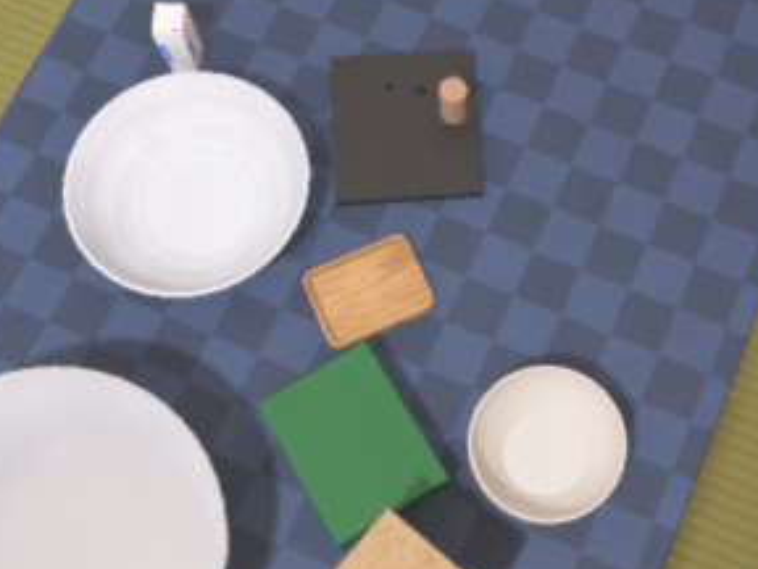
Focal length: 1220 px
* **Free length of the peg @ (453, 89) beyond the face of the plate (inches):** 1.6in
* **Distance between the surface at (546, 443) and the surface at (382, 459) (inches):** 5.0in
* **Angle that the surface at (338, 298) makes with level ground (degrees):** 0 degrees
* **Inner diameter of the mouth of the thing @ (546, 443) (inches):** 4.4in
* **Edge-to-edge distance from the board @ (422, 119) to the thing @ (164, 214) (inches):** 1.3in
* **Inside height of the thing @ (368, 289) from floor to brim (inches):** 0.4in
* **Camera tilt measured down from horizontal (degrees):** 71 degrees
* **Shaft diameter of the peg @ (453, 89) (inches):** 0.9in
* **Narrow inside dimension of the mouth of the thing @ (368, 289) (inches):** 2.5in
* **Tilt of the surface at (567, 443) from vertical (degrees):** 89 degrees
